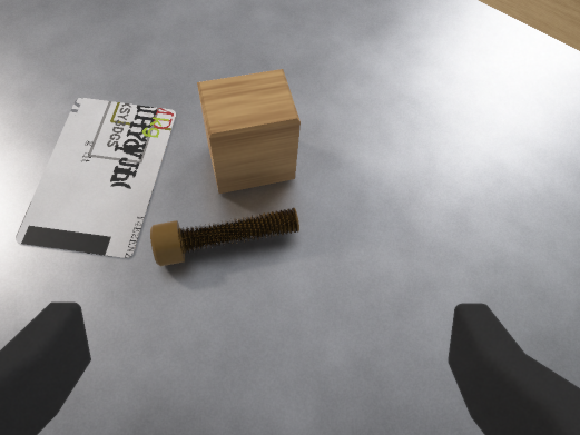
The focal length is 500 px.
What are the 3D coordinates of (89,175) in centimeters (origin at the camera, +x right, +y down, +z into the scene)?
(-9.8, -2.1, 24.4)

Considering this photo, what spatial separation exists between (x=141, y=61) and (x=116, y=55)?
1.6 cm

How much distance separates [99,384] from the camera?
0.201 metres

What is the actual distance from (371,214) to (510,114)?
0.106 metres

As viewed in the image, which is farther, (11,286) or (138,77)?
(138,77)

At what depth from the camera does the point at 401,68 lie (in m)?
0.286

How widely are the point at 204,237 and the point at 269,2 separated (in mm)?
169

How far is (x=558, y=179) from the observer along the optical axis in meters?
0.255

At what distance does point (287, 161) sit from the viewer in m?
0.231

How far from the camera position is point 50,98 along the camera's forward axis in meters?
0.265

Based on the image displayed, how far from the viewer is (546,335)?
217 millimetres

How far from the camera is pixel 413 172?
0.253m

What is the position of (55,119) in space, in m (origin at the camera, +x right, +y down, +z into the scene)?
(-0.122, -0.051, 0.259)

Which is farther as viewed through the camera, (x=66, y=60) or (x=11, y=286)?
(x=66, y=60)

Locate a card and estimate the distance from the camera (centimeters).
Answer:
(98,179), 24.3 centimeters

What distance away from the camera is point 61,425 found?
19.3 centimetres

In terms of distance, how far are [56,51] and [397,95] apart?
194 millimetres

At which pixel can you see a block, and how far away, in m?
(251,129), 0.203 m

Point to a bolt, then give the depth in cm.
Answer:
[185,241], 21.6 cm

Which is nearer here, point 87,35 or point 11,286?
point 11,286
